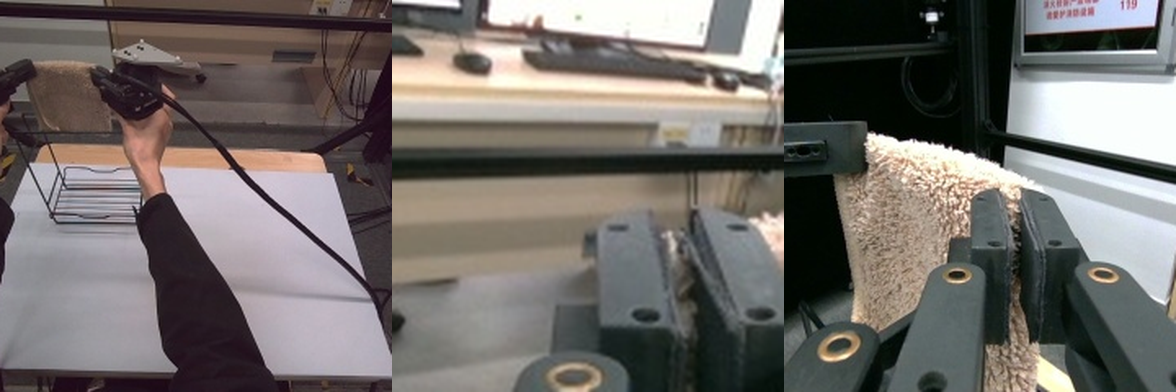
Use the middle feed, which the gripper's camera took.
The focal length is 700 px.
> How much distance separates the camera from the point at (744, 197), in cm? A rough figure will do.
around 170 cm
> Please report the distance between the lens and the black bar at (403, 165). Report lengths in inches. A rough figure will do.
around 38 in
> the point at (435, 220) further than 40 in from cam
yes
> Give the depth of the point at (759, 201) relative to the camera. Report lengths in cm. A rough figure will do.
around 172 cm
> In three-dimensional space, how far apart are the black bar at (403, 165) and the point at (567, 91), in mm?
around 535 mm
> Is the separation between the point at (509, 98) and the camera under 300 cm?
yes
